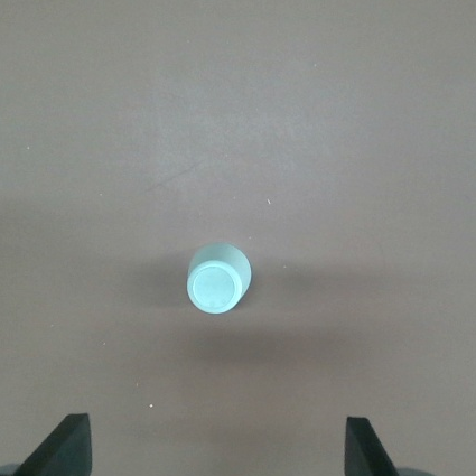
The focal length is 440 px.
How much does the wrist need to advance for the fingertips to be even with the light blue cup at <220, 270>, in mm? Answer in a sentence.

The approach-axis offset between the TCP and the light blue cup at <220, 270> is 282 millimeters.

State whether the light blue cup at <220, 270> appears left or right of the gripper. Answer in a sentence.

To line up with the light blue cup at <220, 270>, the gripper must shift left.

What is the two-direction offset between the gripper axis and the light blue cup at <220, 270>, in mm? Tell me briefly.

Go 18 millimeters left and 26 millimeters up.

